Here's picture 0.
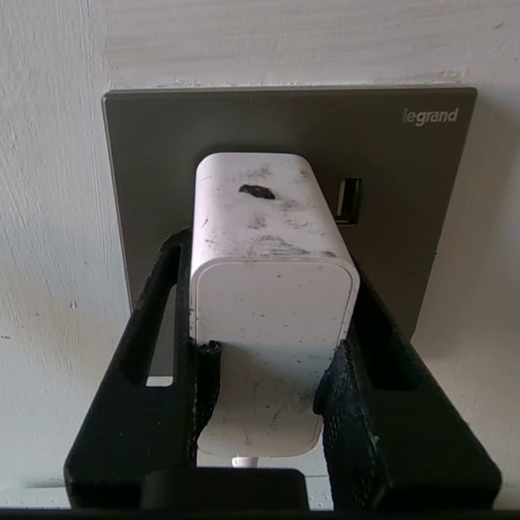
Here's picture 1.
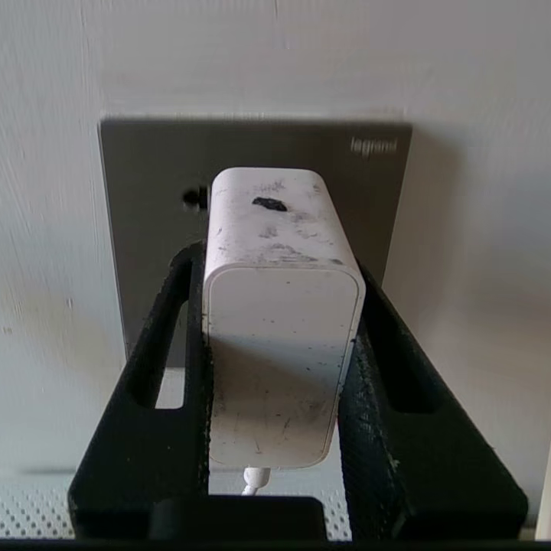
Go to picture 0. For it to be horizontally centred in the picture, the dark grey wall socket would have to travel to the left.
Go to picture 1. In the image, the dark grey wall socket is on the left.
